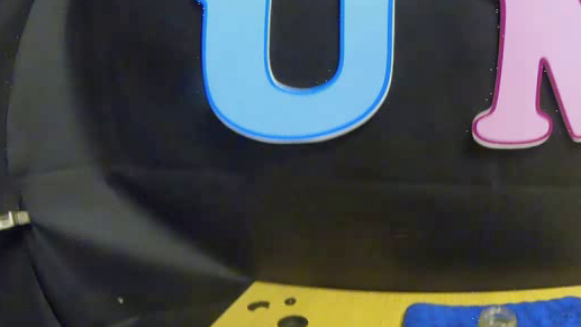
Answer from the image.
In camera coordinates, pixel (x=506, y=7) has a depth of 15 inches.
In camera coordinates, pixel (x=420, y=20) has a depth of 17 inches.
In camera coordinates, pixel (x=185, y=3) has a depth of 22 inches.
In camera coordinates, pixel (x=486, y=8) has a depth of 15 inches.
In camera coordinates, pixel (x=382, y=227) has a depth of 22 inches.
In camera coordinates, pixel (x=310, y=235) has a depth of 24 inches.
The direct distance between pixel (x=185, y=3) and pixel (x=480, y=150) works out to 22 inches.
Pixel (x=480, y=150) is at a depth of 18 inches.
